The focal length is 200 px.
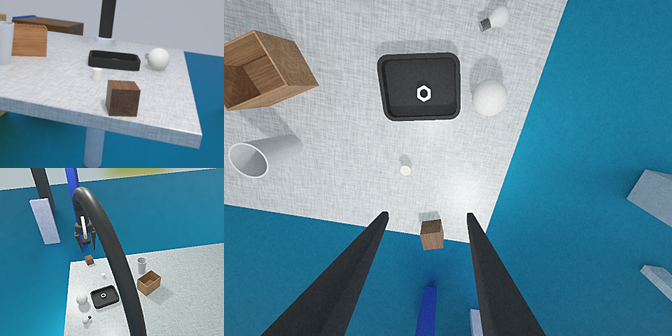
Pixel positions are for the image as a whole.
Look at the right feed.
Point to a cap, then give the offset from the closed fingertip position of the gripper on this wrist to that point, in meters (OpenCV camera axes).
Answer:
(406, 168), offset (-0.078, -0.035, 0.290)

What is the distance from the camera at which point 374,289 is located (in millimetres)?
1547

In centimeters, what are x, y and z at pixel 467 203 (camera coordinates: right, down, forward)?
(4.9, 9.1, 50.3)

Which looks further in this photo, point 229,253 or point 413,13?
point 229,253

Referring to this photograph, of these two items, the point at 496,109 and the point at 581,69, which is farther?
the point at 581,69

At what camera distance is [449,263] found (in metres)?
1.447

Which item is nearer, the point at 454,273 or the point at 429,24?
the point at 429,24

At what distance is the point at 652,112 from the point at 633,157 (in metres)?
0.250

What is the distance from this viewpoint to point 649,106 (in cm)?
102.4

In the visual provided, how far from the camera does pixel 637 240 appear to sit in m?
1.370

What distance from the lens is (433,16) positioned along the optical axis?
1.154 feet

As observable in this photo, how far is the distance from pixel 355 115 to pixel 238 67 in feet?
0.717

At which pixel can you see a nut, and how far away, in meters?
[419, 93], 0.386 meters

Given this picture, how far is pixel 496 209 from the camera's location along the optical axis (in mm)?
1265

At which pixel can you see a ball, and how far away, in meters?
[489,97], 0.343 meters

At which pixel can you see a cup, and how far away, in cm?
(269, 149), 35.4 cm

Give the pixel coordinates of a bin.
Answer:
(260, 73)

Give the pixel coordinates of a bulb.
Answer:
(496, 18)

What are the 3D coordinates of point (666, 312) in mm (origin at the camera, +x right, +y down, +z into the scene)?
(1870, 1236, 1679)

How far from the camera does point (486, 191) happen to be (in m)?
0.490

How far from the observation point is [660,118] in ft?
3.438

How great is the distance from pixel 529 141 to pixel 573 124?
24.1 centimetres

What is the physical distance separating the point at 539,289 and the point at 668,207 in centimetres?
102.5
